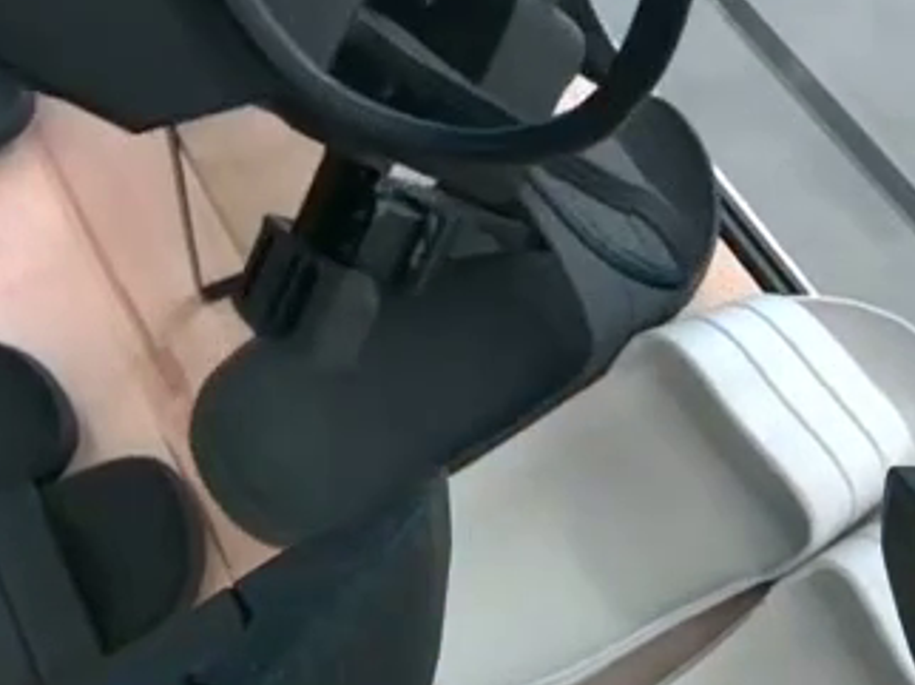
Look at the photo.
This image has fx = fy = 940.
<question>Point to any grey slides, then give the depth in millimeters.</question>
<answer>(666, 467), 343 mm</answer>
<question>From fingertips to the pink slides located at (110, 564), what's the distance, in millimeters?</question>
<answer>No pink slides visible</answer>
